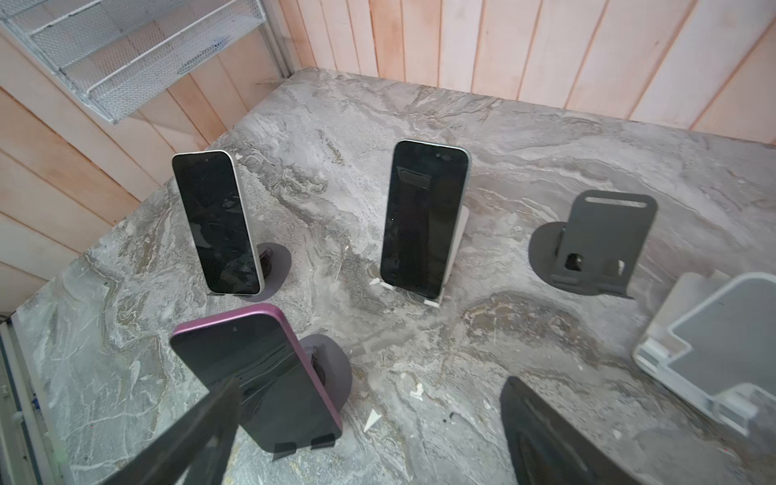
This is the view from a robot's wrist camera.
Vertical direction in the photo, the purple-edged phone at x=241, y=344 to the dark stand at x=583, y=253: up.
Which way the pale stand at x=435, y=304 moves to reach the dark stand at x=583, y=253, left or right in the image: right.
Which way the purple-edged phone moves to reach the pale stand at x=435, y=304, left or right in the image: right.
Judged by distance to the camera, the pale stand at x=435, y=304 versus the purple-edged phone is farther.
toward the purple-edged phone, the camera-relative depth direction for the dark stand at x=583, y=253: closer
